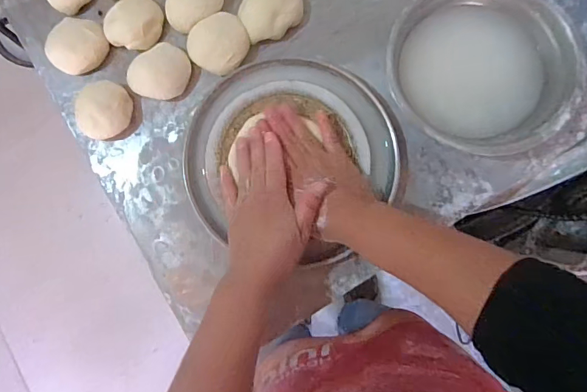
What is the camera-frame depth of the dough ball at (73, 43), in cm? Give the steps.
Edges: (44, 46), (110, 46)
Real size across the line of sight: about 8.2 cm
Size in pixels = 110 - 44 = 66 px
Focal length: about 420 px
Depth = focal length * real size / size in pixels = 420 * 8.2 / 66 = 52.2 cm
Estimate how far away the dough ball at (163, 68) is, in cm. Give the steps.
Edges: (127, 71), (192, 71)
Real size across the line of sight: about 7.9 cm
Size in pixels = 192 - 127 = 65 px
Depth = focal length * real size / size in pixels = 420 * 7.9 / 65 = 51.0 cm
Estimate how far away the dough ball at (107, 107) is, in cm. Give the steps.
Edges: (104, 80), (104, 141)
Real size across the line of sight: about 7.4 cm
Size in pixels = 141 - 80 = 61 px
Depth = focal length * real size / size in pixels = 420 * 7.4 / 61 = 51.0 cm
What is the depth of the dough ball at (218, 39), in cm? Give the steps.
Edges: (186, 43), (250, 43)
Real size across the line of sight: about 7.8 cm
Size in pixels = 250 - 186 = 64 px
Depth = focal length * real size / size in pixels = 420 * 7.8 / 64 = 51.2 cm
